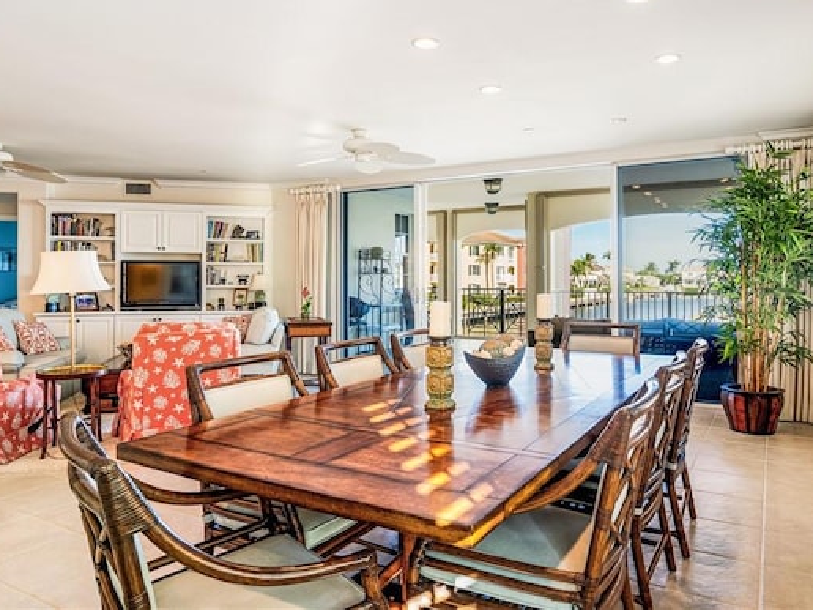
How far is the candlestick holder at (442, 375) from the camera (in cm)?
221.7
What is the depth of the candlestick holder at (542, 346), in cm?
312.9
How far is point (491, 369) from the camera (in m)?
2.641
